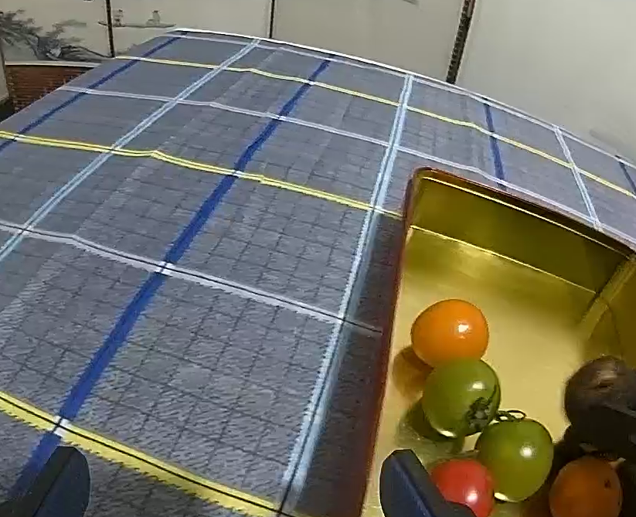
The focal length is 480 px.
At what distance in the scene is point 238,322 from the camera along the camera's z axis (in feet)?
0.773

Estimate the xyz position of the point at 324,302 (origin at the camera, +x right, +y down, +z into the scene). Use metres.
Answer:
(0.003, 0.024, 0.256)

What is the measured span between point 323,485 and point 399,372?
72 millimetres

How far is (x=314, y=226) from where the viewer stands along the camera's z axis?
12.01 inches

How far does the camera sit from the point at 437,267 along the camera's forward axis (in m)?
0.291

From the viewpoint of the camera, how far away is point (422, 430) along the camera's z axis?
0.205 metres

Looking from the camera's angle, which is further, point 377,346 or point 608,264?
point 608,264

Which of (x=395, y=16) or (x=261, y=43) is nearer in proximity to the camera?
(x=261, y=43)

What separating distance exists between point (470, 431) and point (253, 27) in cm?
117.0

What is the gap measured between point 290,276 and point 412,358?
0.082m

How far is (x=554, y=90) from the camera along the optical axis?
0.831m

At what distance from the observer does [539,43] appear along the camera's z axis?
2.578 ft

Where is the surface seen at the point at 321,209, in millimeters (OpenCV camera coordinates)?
(3, -33, 320)

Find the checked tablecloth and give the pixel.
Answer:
(114, 268)

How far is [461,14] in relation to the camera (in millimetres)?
808

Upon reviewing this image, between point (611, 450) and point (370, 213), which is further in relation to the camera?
point (370, 213)

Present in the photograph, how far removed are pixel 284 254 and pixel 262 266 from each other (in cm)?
1.7

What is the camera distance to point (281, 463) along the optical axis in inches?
7.21
